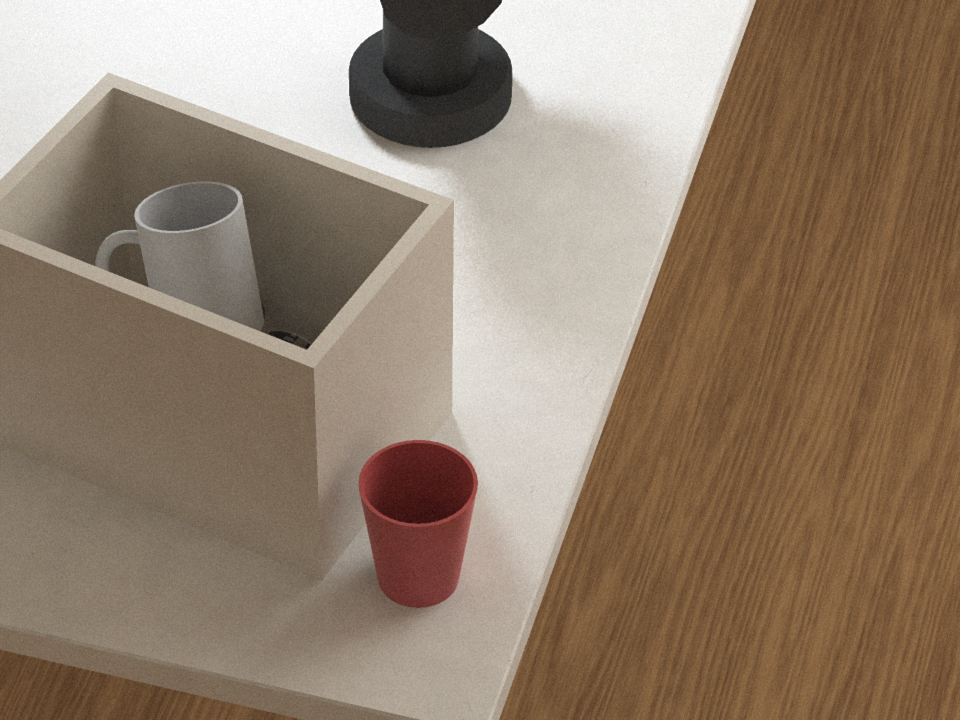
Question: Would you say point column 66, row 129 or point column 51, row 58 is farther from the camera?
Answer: Point column 51, row 58.

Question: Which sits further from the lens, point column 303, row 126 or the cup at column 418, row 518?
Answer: Point column 303, row 126.

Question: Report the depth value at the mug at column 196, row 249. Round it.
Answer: 2.2 m.

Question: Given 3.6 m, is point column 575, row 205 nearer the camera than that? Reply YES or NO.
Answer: YES.

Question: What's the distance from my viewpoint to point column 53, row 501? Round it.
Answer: 2.3 m.

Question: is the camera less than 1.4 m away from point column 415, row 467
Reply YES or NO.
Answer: NO.

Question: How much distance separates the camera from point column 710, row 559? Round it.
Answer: 3.3 m.

